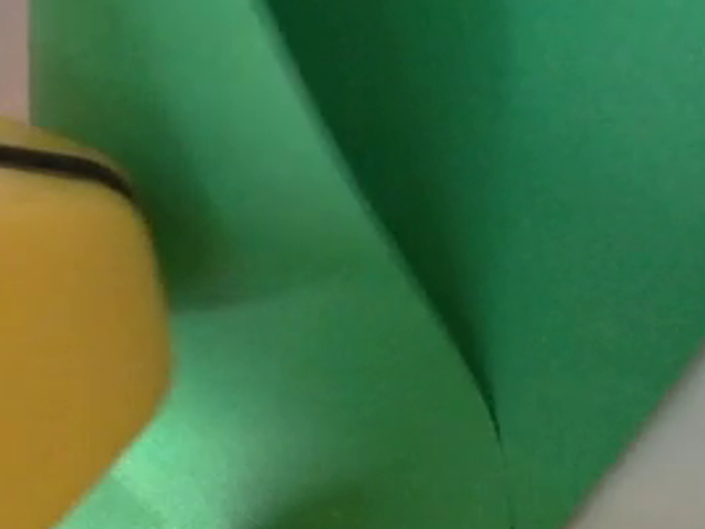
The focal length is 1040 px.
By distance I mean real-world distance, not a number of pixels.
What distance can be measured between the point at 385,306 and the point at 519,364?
1.1 cm

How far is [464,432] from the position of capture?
7.8cm

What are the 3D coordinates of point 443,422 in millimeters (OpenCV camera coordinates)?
(6, 12, 79)

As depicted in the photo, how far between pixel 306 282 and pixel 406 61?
0.019 m

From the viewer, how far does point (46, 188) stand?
0.061m

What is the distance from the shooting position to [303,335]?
8.5 centimetres

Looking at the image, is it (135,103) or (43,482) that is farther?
(135,103)

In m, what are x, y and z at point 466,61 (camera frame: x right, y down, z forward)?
(0.008, -0.014, 0.075)

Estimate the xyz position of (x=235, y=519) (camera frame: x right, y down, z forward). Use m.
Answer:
(-0.010, 0.023, 0.092)

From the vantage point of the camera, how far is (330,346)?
0.083m

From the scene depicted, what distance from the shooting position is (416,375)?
7.9cm

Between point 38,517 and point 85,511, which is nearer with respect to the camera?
point 38,517

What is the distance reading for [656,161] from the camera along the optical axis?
0.069 m

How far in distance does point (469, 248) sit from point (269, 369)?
0.021m

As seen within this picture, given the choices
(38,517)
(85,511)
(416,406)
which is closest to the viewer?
(38,517)

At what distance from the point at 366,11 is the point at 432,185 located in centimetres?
1.4

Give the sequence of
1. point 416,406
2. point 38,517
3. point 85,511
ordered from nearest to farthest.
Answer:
point 38,517 < point 416,406 < point 85,511

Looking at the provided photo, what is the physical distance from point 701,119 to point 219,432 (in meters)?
0.047

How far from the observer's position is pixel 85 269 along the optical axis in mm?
60

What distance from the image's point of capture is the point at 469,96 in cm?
7.5

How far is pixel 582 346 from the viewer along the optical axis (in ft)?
0.241
